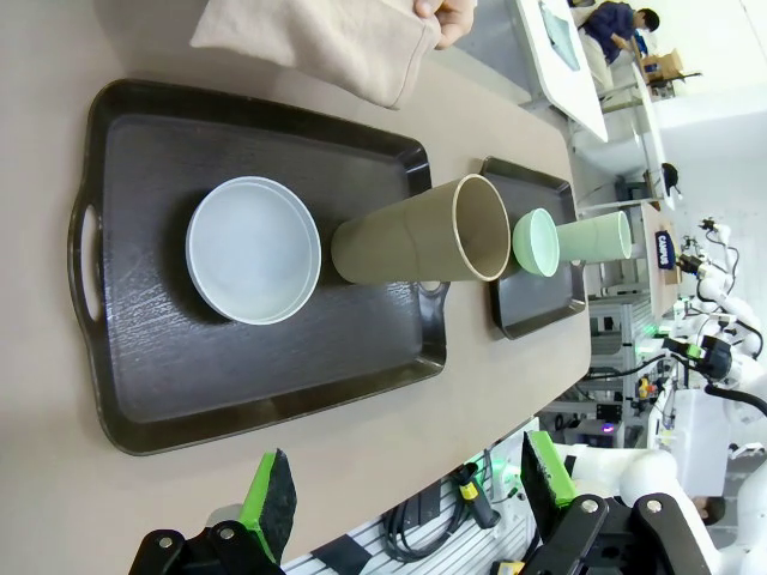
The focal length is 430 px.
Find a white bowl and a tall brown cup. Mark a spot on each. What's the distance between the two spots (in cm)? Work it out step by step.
White bowl: at (253, 248), depth ≈ 36.5 cm
Tall brown cup: at (420, 234), depth ≈ 36.1 cm
Difference in the image plane ≈ 14.4 cm
Depth difference = 36.5 - 36.1 = 0.4 cm
Distance = √(difference in the image plane² + depth difference²) = √(14.4² + 0.4²) = 14.4 cm
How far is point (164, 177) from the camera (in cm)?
32.3
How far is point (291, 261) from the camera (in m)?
0.39
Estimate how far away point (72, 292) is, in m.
0.26
